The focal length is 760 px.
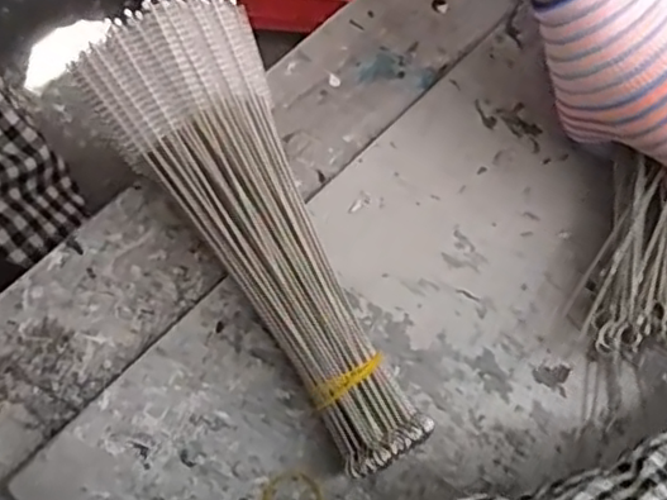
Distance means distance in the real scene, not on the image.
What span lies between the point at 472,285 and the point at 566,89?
0.112m

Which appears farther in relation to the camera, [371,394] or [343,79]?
[343,79]

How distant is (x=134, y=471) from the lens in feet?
1.247

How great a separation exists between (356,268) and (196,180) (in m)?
0.098

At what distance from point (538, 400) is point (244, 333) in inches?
6.09

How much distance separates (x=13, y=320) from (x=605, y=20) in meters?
0.325

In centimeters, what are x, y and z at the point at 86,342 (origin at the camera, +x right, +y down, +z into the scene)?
(-12.7, 4.7, 40.1)

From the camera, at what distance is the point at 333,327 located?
0.354m

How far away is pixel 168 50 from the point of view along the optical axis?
13.76 inches

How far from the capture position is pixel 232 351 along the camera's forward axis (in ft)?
1.287

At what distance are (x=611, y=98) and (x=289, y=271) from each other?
17.0cm

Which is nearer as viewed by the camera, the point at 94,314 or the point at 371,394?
the point at 371,394

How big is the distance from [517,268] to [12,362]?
10.46 inches

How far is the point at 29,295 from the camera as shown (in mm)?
403

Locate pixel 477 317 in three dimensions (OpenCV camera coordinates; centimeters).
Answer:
(7.6, 3.5, 40.0)

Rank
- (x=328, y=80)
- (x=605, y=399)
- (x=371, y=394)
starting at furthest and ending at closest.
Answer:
1. (x=328, y=80)
2. (x=605, y=399)
3. (x=371, y=394)

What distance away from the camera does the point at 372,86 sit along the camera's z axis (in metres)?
0.433

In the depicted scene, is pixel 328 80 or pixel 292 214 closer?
pixel 292 214

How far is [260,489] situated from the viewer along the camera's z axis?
1.249 ft

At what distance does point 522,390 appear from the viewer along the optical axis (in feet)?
1.292

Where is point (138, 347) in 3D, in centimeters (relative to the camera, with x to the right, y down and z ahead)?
(-10.1, 5.0, 40.2)

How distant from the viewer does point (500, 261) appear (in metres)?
0.406

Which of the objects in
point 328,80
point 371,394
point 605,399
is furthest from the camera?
point 328,80
